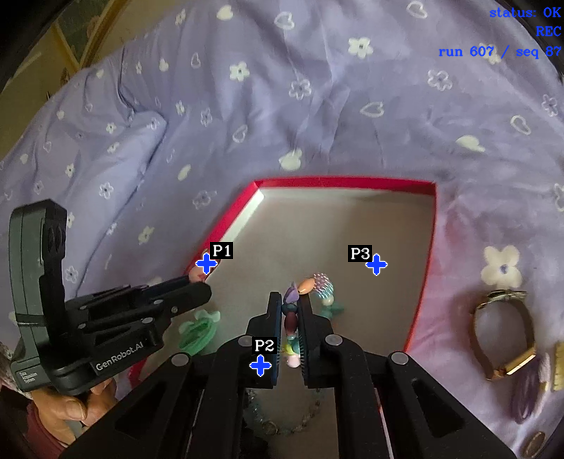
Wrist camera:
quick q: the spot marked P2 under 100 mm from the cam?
yes
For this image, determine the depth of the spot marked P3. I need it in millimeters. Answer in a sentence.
The camera is 155 mm from the spot marked P3.
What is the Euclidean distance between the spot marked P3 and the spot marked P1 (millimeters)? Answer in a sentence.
I'd say 140 mm.
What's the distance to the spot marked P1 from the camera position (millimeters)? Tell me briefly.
179 mm or so.
